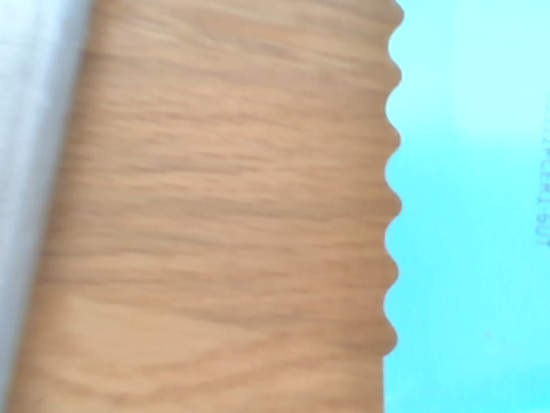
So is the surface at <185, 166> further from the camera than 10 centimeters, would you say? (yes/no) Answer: Yes.
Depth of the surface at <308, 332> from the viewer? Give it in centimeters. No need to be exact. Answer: 19
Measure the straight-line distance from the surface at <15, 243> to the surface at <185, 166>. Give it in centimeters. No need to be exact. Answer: 3
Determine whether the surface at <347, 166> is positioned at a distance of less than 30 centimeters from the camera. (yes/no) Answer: Yes.
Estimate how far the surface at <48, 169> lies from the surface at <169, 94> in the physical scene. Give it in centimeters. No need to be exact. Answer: 3
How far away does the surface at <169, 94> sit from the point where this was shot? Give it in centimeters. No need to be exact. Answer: 19
